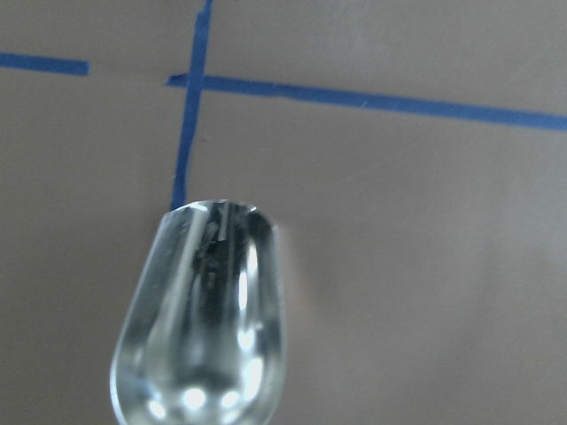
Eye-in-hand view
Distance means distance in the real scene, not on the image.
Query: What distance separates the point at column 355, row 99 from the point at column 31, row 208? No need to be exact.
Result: About 0.23 m apart.
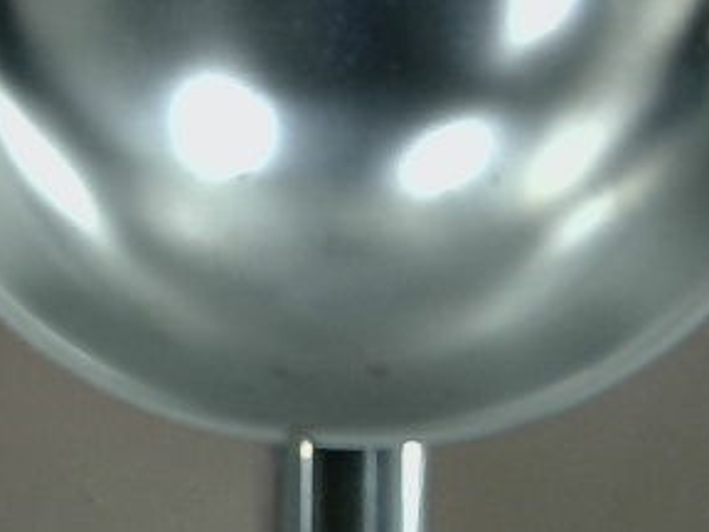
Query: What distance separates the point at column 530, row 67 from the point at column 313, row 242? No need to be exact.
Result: About 0.03 m apart.
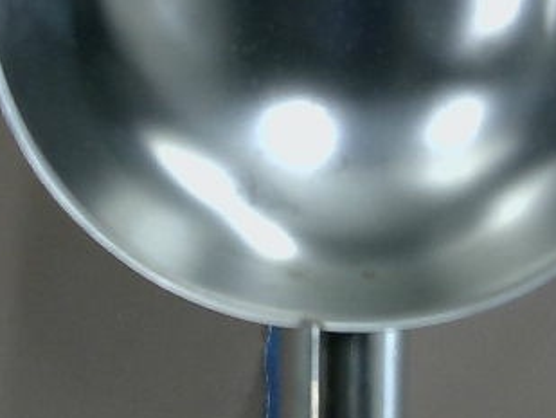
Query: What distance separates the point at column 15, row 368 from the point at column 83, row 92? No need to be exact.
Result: About 0.18 m apart.
